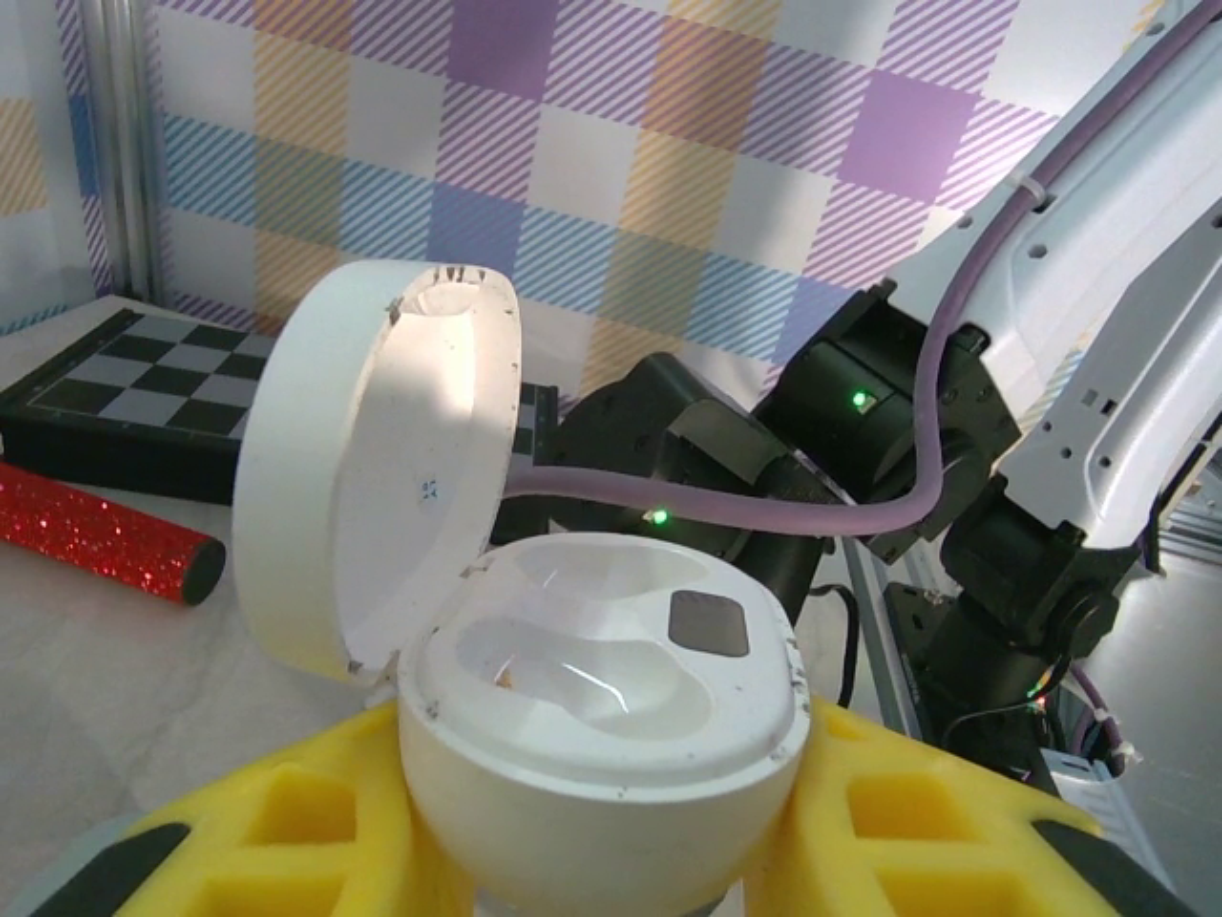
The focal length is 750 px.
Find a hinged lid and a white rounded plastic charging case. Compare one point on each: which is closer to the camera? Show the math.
Hinged lid: pixel (384, 415), depth ≈ 9.6 cm
White rounded plastic charging case: pixel (604, 702), depth ≈ 7.6 cm
Comparison: 7.6 < 9.6
Closer: white rounded plastic charging case
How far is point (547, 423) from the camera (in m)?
0.59
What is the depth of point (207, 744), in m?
0.34
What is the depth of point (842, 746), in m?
0.08
